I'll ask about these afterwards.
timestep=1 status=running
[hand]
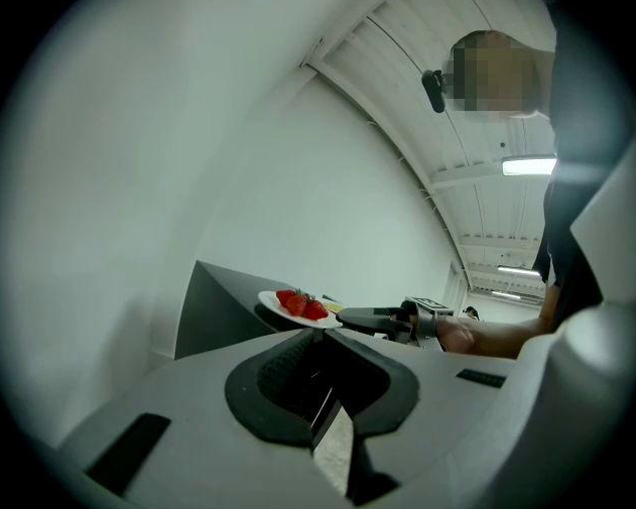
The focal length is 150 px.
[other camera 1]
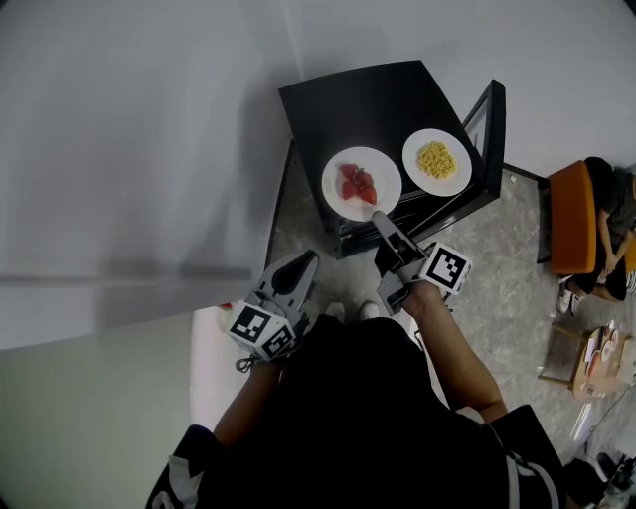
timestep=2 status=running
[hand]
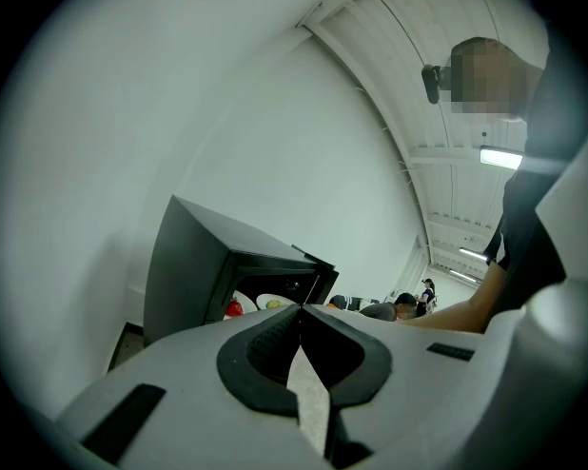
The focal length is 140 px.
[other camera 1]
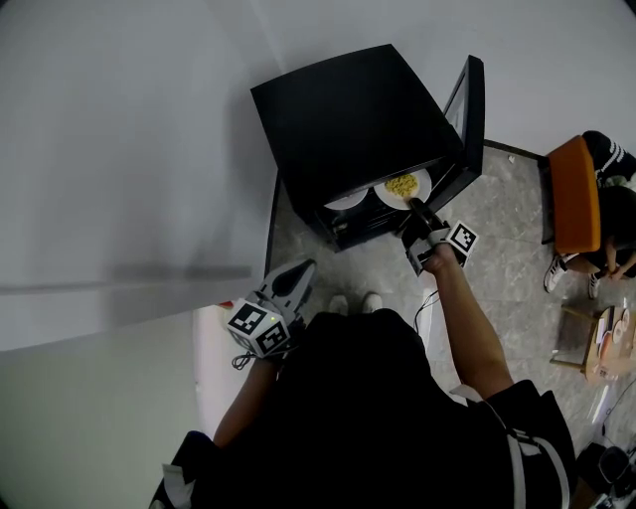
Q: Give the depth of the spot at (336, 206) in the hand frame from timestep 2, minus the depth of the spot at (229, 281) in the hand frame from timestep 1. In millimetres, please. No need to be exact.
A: 894 millimeters.
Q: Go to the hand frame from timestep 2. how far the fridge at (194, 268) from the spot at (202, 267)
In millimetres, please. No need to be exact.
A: About 25 millimeters.
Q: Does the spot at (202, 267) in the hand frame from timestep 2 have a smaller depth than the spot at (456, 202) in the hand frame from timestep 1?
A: Yes.
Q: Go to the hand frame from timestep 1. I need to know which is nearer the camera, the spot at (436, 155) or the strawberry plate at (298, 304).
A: The strawberry plate at (298, 304).
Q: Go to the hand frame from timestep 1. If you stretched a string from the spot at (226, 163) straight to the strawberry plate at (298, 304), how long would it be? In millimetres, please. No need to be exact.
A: About 885 millimeters.
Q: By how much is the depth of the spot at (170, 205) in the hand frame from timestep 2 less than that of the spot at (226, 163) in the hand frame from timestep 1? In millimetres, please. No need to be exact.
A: 364 millimeters.
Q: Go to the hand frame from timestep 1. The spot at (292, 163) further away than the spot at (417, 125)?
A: No.
